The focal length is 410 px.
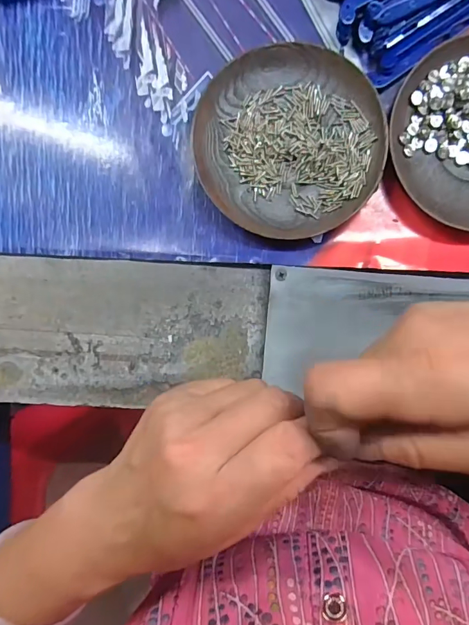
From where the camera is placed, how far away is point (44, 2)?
289 mm

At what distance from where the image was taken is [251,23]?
27.4 cm

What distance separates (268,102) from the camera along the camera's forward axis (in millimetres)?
265

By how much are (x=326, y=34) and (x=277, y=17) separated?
34 mm

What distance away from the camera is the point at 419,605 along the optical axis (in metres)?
0.209

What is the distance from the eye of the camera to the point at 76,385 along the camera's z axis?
0.286m

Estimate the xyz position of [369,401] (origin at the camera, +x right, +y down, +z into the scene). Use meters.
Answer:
(0.048, 0.031, 0.137)

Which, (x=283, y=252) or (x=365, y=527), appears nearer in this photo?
(x=283, y=252)

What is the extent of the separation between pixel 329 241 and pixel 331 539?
0.197 metres

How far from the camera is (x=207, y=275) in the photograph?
0.912ft

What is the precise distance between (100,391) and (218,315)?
96mm

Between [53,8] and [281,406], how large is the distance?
0.968ft

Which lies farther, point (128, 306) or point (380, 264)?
point (128, 306)

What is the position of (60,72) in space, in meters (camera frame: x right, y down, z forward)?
(-0.111, -0.155, 0.288)

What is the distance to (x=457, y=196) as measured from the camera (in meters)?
0.250

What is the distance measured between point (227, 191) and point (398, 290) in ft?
0.414

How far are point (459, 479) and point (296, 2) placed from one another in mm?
411

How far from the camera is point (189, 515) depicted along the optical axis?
0.492 feet

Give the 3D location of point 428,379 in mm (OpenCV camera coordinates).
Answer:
(66, 23, 131)

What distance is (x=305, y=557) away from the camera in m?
0.248

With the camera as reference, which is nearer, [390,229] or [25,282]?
[390,229]
